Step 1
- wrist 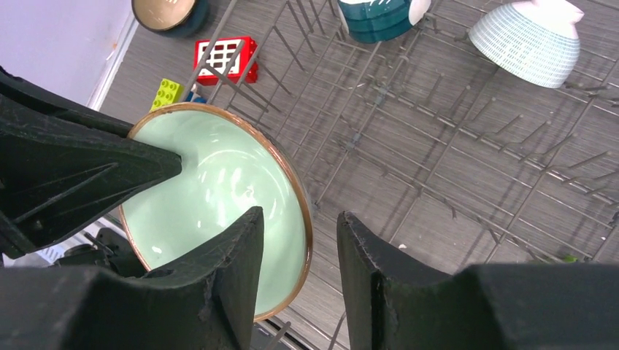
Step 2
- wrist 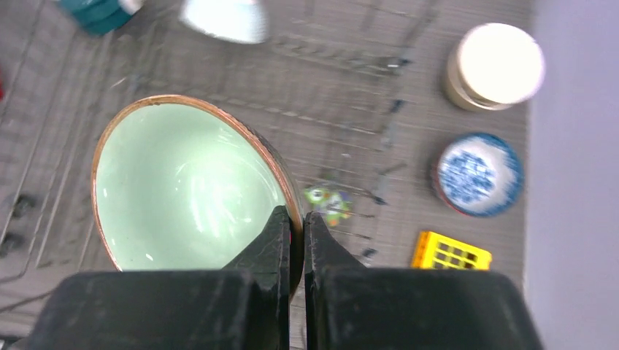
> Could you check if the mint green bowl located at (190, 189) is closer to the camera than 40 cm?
yes
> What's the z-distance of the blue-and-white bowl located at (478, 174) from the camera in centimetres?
47.9 cm
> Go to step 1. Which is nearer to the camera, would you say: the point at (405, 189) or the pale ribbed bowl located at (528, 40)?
the pale ribbed bowl located at (528, 40)
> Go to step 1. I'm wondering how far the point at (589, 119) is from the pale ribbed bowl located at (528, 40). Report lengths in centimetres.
17.5 cm
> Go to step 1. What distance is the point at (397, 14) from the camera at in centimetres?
35.4 cm
